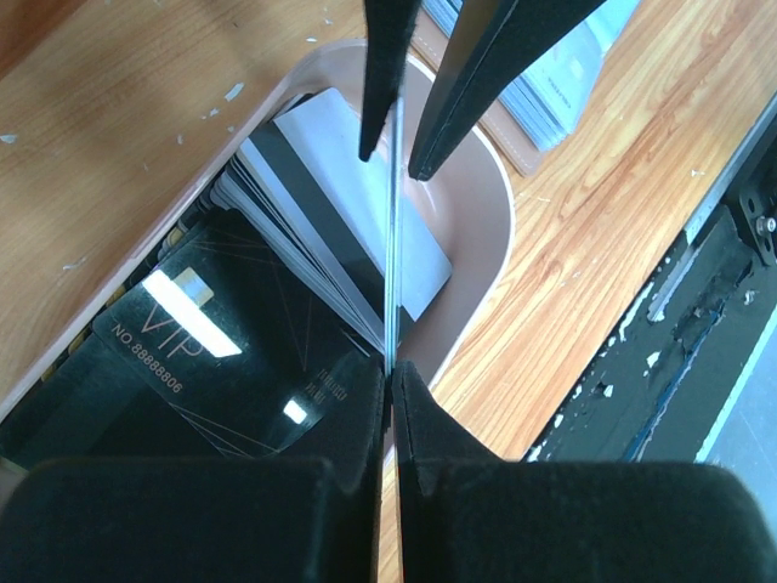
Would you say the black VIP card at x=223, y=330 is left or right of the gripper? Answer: Left.
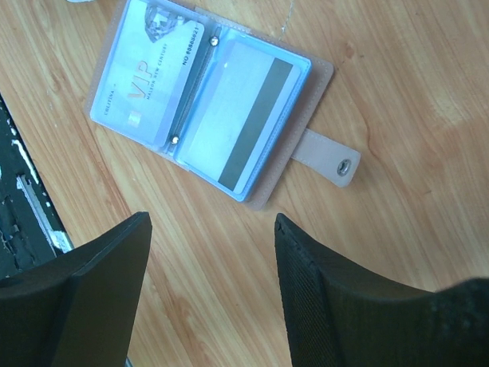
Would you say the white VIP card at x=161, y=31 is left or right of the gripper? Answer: Left.
